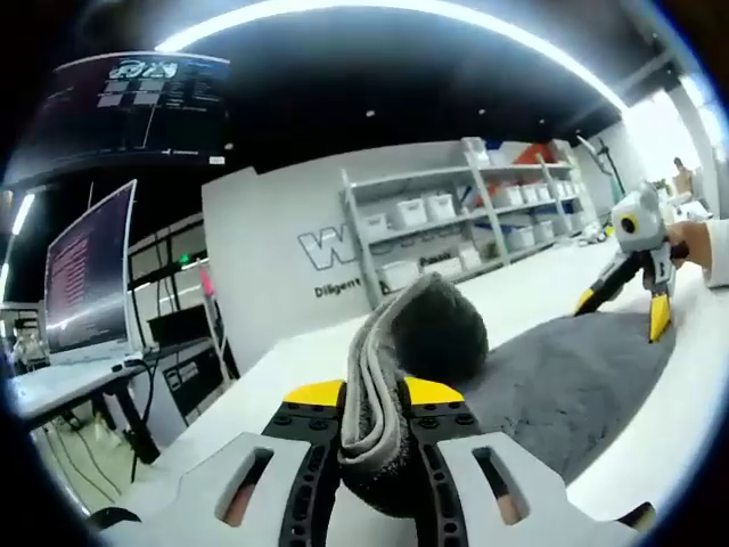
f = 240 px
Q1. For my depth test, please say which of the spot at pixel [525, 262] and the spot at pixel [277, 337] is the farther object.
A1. spot at pixel [277, 337]

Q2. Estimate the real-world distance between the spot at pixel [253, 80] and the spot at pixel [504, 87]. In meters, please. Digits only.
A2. 2.89

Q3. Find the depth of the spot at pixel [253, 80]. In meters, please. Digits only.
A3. 1.41

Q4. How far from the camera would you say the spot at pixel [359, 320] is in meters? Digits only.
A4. 0.96

